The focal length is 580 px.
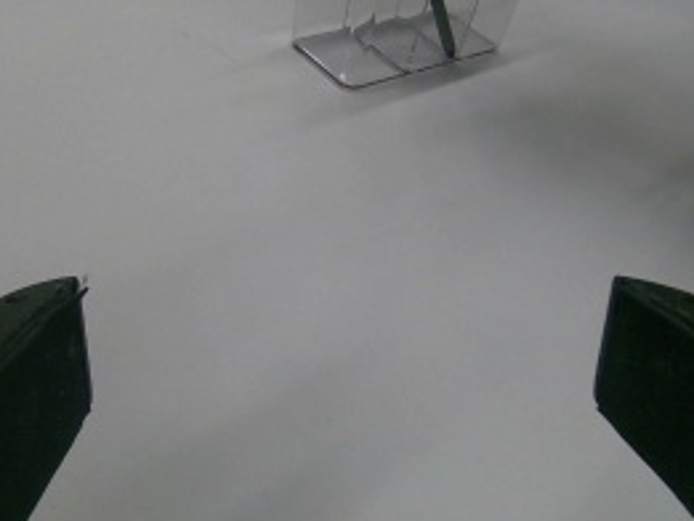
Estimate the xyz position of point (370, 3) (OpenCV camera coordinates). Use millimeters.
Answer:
(11, -125, 284)

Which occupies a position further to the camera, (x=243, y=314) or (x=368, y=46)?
(x=368, y=46)

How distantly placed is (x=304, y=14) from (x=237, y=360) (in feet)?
0.703

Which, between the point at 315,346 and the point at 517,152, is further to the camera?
the point at 517,152

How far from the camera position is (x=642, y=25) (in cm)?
44.7

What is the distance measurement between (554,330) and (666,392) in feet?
0.483

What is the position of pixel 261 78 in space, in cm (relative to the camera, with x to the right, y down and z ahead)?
(-4.7, -9.9, 31.3)

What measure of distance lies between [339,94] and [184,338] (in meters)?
0.176

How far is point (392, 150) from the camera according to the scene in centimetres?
28.9

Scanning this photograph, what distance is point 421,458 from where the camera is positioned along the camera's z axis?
0.597ft

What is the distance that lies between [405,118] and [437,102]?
0.028 meters

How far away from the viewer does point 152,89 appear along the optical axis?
289 millimetres

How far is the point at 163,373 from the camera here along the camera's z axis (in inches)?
7.21

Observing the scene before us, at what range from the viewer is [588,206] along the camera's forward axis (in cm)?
28.8

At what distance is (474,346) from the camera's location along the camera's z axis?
0.217m

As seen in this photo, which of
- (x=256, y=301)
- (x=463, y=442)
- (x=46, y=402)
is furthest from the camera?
(x=256, y=301)

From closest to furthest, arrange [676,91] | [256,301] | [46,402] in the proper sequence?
1. [46,402]
2. [256,301]
3. [676,91]

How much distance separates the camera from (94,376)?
177mm

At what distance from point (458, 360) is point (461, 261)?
50mm

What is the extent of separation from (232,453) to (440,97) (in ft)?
0.774

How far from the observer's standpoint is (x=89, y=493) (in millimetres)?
153

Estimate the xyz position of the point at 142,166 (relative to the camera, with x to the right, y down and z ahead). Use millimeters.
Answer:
(-91, -42, 248)

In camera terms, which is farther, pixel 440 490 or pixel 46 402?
pixel 440 490
